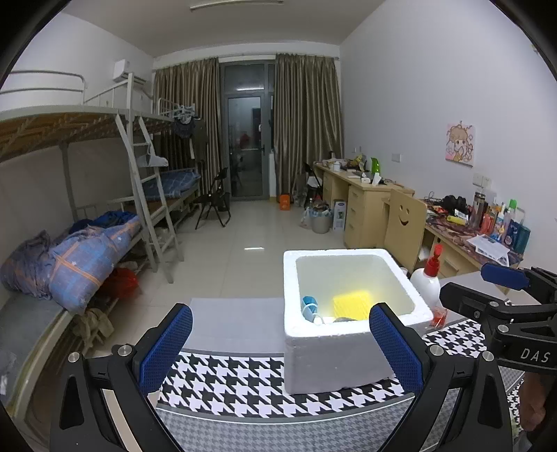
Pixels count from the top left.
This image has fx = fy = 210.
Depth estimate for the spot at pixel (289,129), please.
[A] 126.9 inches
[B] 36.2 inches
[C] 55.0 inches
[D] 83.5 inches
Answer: A
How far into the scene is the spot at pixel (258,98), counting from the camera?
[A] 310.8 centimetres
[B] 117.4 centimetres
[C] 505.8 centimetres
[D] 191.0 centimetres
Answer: A
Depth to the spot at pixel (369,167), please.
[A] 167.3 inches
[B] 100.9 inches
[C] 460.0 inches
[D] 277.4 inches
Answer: B
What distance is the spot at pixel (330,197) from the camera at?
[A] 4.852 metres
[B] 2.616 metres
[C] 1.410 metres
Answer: B
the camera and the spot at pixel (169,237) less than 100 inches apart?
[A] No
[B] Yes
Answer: B
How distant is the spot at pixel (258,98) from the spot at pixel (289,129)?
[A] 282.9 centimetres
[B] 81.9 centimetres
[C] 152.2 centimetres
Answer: B
